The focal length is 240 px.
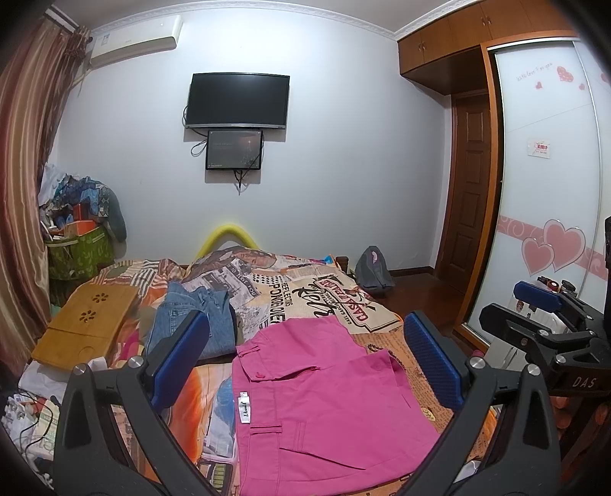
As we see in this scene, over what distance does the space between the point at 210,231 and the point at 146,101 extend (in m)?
1.175

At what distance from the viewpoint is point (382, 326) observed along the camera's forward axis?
646 millimetres

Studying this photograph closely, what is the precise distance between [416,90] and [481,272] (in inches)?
69.97

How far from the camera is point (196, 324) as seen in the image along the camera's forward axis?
0.314 ft

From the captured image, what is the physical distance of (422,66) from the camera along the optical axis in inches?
52.95

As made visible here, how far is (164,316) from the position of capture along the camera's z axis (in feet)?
1.648

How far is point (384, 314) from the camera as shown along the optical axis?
0.696 m

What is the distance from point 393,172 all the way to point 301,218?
930 millimetres

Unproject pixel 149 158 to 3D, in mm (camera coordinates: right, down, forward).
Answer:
(-1147, -633, 1340)

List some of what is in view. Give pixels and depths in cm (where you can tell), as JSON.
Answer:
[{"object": "wooden lap tray", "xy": [84, 324]}, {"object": "printed newspaper-pattern cover", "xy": [325, 298], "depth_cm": 72.0}]

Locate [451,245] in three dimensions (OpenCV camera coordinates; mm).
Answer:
(1459, -1, 2048)

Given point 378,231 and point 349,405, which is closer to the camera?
point 349,405

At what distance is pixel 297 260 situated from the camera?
1.069 meters

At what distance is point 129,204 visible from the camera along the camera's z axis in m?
1.378

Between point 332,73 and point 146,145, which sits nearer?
point 146,145

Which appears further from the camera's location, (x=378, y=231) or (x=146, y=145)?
(x=378, y=231)

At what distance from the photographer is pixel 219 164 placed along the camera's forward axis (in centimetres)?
145.5

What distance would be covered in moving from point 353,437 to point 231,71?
1.987 m
